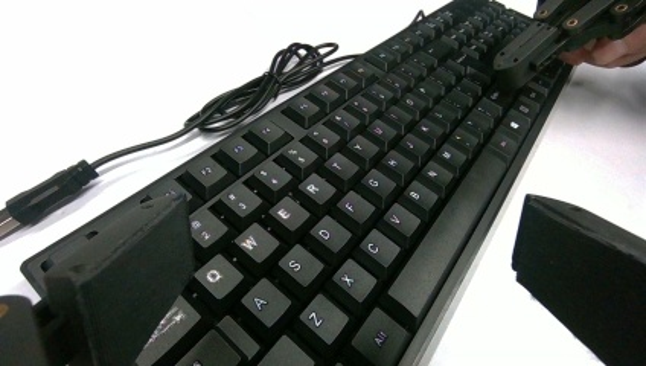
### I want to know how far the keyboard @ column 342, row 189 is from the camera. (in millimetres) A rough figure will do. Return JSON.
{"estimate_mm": 159}

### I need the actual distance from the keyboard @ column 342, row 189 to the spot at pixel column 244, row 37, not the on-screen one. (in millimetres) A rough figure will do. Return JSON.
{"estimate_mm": 179}

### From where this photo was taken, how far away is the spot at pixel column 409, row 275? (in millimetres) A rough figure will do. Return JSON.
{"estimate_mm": 134}

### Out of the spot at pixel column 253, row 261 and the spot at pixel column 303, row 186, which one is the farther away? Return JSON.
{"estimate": "spot at pixel column 303, row 186"}

